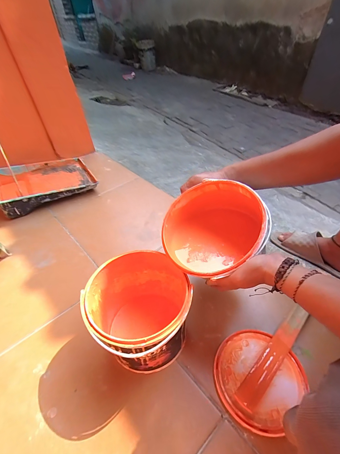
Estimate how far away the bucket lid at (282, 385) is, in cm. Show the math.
Opposite edges: (260, 331), (260, 436)
Physical span ≈ 20.6 cm
Span in the image = 436 - 331 = 105 px
Focal length ≈ 210 px
Depth = focal length * physical span / span in the image = 210 * 20.6 / 105 = 41.2 cm
